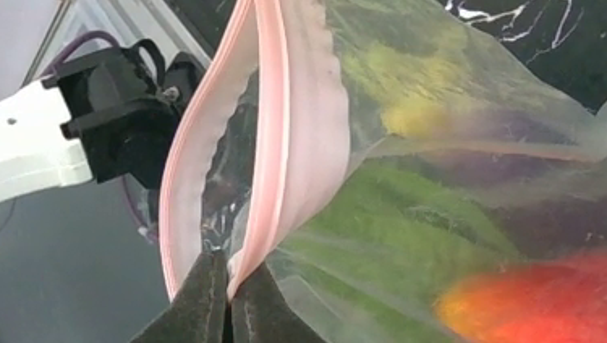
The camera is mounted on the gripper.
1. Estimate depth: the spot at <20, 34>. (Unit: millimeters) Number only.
775
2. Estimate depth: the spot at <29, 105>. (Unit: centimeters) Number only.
45.2
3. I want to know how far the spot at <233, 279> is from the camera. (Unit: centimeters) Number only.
12.2
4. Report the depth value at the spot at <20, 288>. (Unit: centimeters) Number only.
76.3
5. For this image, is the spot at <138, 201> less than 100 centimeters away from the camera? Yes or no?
yes
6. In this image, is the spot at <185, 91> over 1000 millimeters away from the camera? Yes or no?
no
